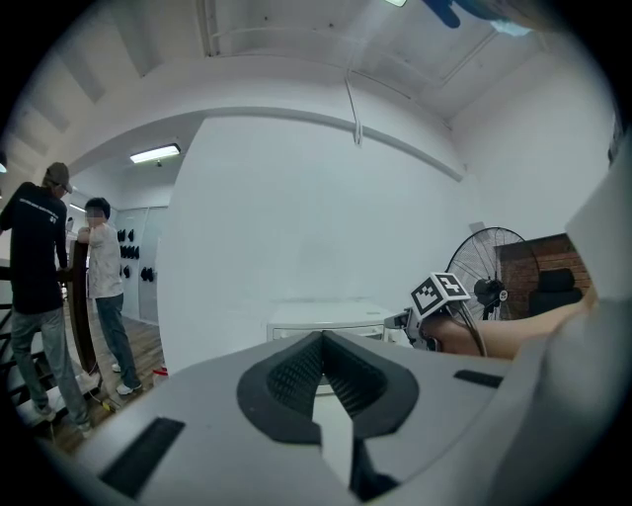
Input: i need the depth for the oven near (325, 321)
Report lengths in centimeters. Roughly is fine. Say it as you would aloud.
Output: forty centimetres
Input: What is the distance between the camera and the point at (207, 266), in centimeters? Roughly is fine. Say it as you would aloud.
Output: fifty-seven centimetres
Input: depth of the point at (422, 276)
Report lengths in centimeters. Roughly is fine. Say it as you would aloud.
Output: eighty centimetres
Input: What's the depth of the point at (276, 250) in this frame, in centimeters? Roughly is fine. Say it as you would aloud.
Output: sixty-four centimetres
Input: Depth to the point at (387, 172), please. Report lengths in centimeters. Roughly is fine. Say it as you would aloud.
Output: eighty-three centimetres
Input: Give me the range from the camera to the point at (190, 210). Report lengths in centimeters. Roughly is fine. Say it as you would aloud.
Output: fifty-seven centimetres
